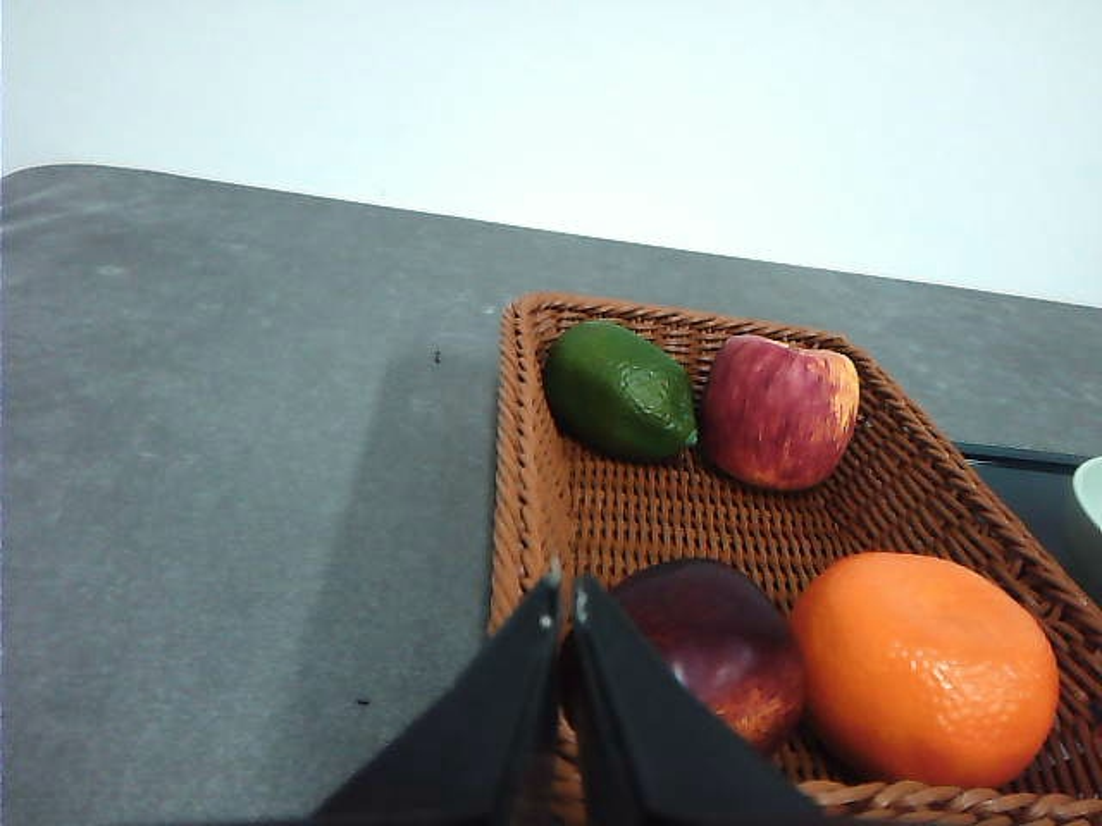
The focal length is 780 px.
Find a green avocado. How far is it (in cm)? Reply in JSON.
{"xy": [620, 391], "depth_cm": 35.7}
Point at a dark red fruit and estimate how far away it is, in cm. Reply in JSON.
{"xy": [717, 641], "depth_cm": 20.8}
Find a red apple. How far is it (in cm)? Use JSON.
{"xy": [779, 410], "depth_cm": 34.3}
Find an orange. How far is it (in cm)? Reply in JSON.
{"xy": [923, 670], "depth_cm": 21.5}
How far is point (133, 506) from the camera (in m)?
0.312
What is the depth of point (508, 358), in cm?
34.5
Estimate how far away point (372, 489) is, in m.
0.348
